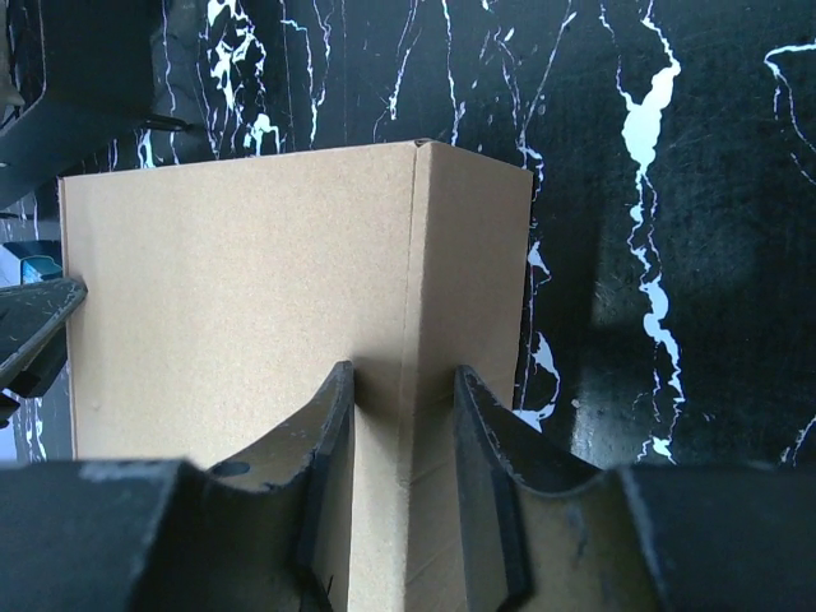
<question>What's the remaining forward stroke to the box at (242, 274)?</question>
<answer>Measured along the approach axis, the fingertips are short of the box at (242, 274) by 4.0 centimetres.</answer>
<question>Does the box at (242, 274) appear on the left or right relative to the tool tip?</question>
<answer>To center on the box at (242, 274), the arm must translate left.</answer>
